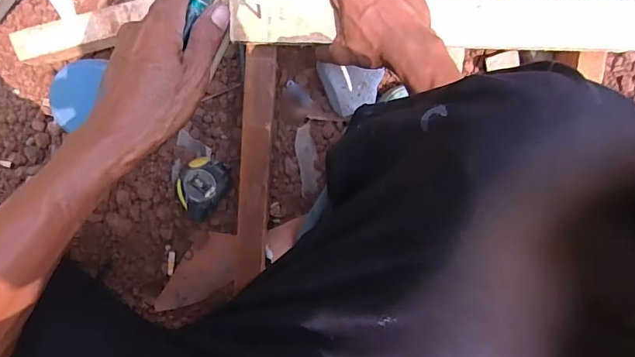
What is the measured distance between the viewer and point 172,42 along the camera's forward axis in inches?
11.68

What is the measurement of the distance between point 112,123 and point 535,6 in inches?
17.42

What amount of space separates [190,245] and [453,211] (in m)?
0.547

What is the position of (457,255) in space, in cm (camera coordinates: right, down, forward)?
(5.0, 2.7, 16.0)

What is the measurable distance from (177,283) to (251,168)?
241mm

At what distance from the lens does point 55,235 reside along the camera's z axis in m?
0.266

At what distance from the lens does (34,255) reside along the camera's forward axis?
0.258m

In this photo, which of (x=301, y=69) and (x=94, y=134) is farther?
(x=301, y=69)

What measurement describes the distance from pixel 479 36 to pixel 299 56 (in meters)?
0.238

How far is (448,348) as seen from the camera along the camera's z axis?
0.177 m

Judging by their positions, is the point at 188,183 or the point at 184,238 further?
the point at 184,238

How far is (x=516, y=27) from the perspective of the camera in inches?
18.61

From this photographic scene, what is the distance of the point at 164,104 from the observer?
296 millimetres

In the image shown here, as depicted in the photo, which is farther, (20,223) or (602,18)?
(602,18)

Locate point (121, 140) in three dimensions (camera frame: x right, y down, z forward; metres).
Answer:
(-0.132, -0.026, 0.286)

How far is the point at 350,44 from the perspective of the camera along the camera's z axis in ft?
1.466

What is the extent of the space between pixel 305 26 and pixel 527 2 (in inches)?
9.56

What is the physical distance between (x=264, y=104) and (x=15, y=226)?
308mm

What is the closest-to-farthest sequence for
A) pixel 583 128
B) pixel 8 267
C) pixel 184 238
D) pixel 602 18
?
pixel 583 128
pixel 8 267
pixel 602 18
pixel 184 238

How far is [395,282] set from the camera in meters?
0.183

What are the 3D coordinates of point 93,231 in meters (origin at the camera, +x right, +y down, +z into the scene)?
(-0.325, 0.076, 0.621)

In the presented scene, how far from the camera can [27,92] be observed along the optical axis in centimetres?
60.4

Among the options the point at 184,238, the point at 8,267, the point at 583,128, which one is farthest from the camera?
the point at 184,238
